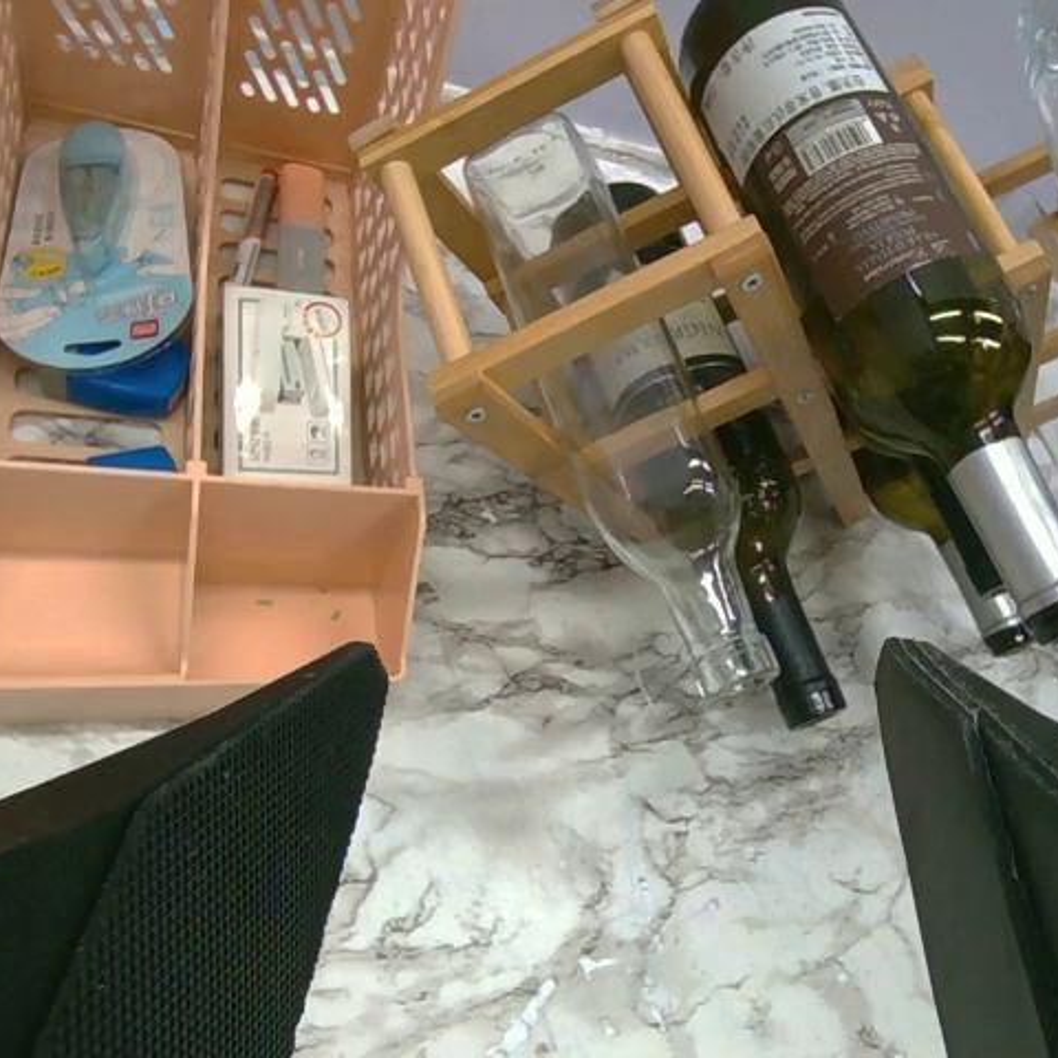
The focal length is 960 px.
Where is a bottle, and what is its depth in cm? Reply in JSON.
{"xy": [895, 276], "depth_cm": 32.9}
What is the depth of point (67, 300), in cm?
41.8
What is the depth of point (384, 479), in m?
0.430
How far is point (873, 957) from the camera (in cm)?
47.8
